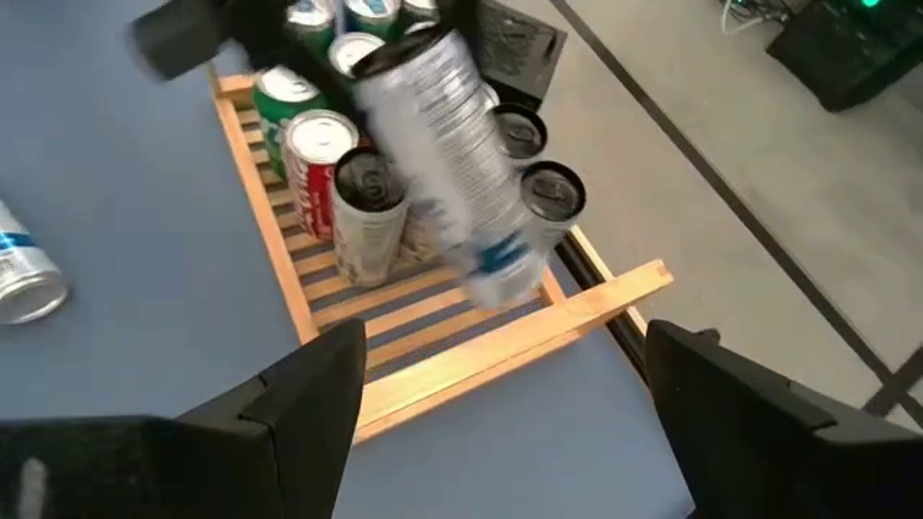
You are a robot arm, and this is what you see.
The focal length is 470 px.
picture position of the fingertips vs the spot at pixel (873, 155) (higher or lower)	lower
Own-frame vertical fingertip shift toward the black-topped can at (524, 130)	up
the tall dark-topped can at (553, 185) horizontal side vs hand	right
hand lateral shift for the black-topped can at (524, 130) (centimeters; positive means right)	3.4
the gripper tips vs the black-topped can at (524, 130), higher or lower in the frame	lower
